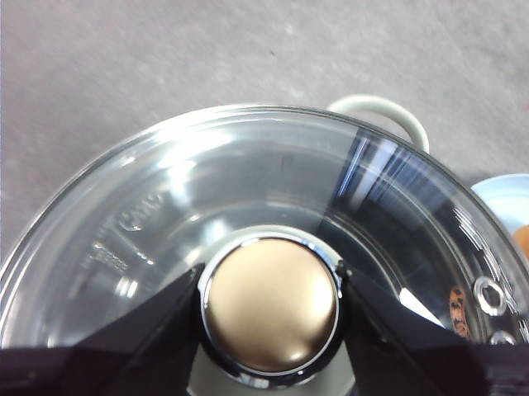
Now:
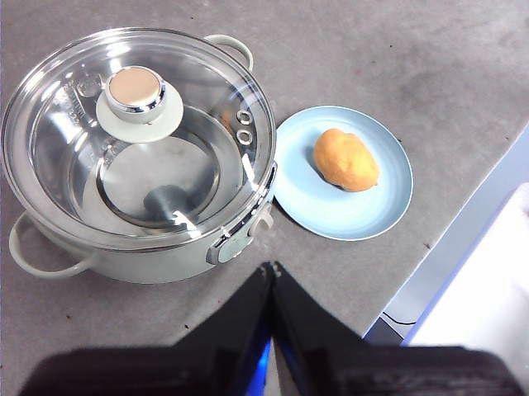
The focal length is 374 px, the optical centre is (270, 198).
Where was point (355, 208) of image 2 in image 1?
out of view
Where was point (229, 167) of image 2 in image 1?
hidden
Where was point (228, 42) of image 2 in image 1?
[374, 107]
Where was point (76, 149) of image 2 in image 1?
hidden
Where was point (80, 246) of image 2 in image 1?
out of view
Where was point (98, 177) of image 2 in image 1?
hidden
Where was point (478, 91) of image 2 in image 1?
out of view
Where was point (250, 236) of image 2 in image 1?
out of view
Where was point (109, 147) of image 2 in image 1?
hidden
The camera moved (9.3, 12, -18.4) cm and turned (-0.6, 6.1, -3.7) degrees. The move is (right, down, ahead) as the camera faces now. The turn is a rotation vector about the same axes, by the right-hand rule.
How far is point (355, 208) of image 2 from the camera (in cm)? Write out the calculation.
Same point in image 1: out of view, so can't triangulate
Depth by eye ≈ 49.8 cm
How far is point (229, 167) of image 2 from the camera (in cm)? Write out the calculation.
Same point in image 1: hidden, so can't triangulate
Depth by eye ≈ 45.5 cm
